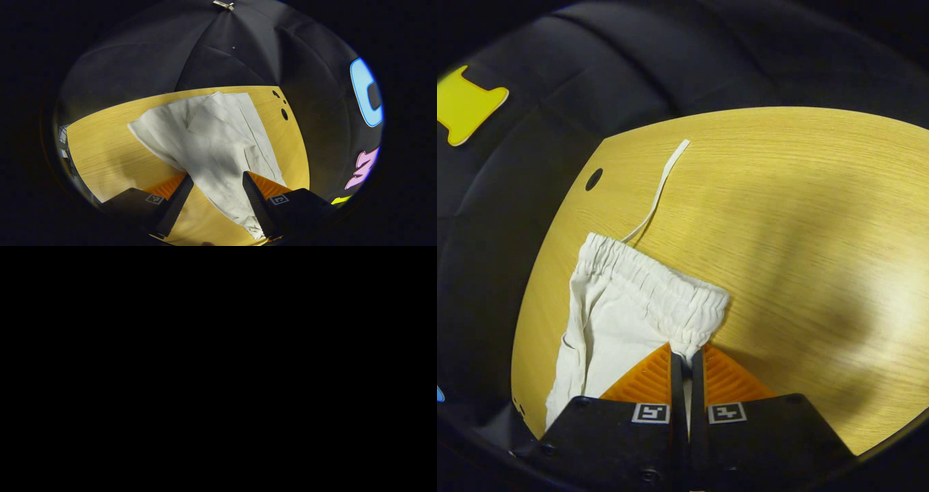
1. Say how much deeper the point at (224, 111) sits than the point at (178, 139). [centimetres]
5.9 cm
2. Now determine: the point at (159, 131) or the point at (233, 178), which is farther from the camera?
The point at (233, 178)
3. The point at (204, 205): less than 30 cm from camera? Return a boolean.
True
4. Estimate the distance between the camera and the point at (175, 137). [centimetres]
13.6 cm
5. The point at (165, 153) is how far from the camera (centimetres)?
12.5 cm
